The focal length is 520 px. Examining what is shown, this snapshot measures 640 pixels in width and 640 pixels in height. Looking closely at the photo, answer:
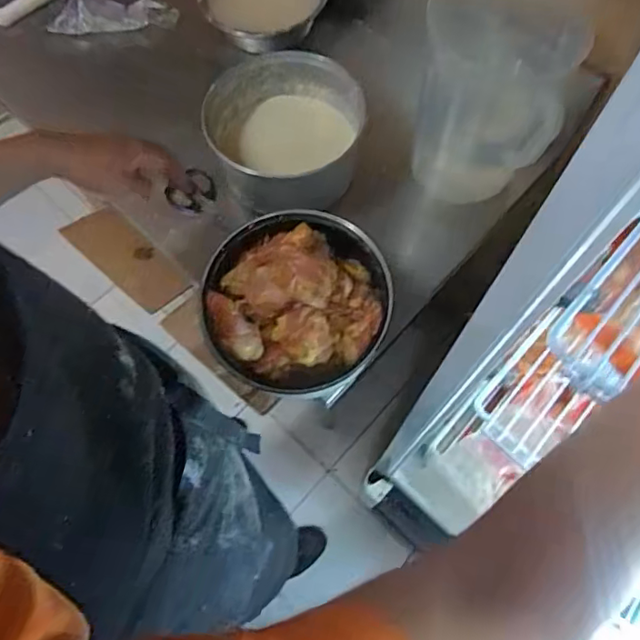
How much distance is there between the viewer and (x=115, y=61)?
3.226ft

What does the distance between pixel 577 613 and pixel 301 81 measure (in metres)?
0.760

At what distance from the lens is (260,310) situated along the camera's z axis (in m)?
0.632

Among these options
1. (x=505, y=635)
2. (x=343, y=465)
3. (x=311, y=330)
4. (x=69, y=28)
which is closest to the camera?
(x=505, y=635)

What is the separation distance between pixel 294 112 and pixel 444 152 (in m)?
0.248

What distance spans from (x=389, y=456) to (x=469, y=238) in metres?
0.596

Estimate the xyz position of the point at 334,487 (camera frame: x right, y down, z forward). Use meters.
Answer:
(0.041, 0.471, 1.518)

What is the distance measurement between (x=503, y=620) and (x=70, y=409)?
0.270 m

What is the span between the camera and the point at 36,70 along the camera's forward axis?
3.461 feet

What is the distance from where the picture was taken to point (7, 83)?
3.571 feet

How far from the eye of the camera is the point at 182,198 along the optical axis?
2.731 feet

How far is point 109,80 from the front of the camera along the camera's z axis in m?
1.015

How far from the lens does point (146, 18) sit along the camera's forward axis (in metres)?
0.991

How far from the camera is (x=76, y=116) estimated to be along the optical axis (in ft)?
3.517

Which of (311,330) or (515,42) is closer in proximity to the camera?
(311,330)

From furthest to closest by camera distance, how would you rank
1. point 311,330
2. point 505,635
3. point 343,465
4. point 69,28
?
1. point 343,465
2. point 69,28
3. point 311,330
4. point 505,635

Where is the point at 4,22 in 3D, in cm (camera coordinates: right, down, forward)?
(-62.4, -59.1, 101.3)

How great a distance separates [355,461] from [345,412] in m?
0.141

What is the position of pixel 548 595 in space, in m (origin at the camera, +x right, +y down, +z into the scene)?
(0.112, 0.134, 0.262)

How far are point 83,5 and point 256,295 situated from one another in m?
0.796

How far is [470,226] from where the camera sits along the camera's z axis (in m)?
0.807

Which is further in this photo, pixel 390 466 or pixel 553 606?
pixel 390 466

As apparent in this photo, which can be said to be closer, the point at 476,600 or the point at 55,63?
the point at 476,600
